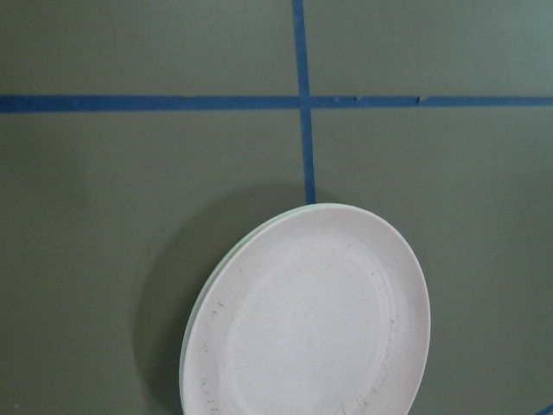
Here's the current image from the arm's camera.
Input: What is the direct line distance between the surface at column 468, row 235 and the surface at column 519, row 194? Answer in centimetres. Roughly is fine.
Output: 10 cm.
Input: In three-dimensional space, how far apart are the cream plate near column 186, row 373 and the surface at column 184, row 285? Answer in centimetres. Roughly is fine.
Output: 6 cm.
